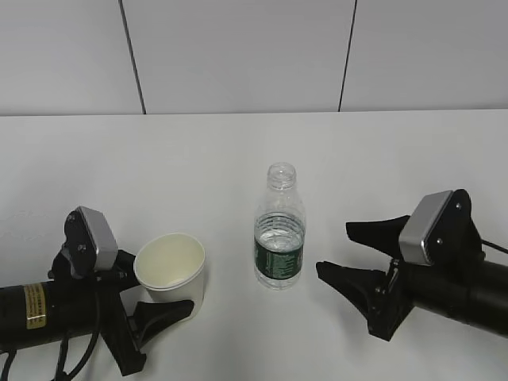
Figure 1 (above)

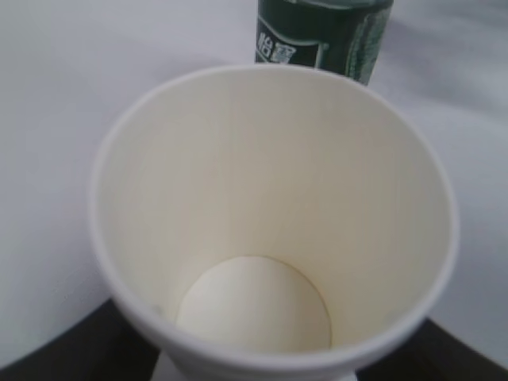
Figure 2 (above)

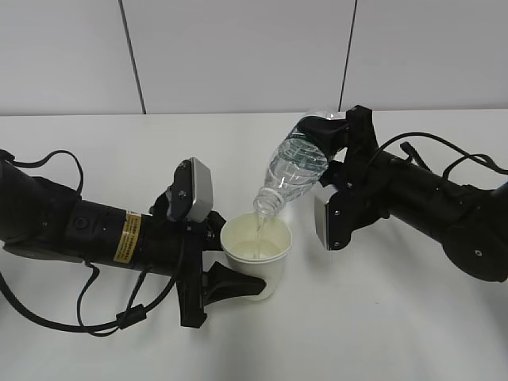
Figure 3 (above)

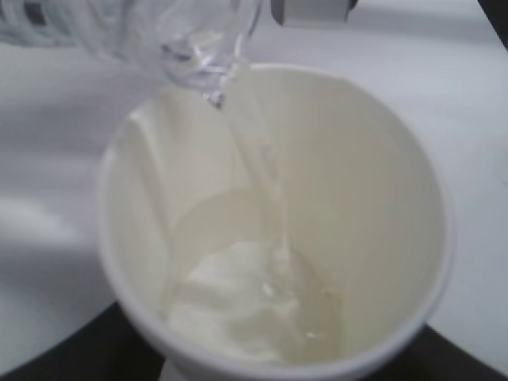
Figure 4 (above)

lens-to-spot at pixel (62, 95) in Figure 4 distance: 26.2 cm
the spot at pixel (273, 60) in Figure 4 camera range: 30.2 cm
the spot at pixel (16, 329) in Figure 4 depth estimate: 15.7 cm
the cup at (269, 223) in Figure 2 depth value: 14.3 cm
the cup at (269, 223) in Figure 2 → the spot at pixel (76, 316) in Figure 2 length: 7.6 cm
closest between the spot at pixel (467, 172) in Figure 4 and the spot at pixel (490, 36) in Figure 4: The spot at pixel (467, 172) in Figure 4
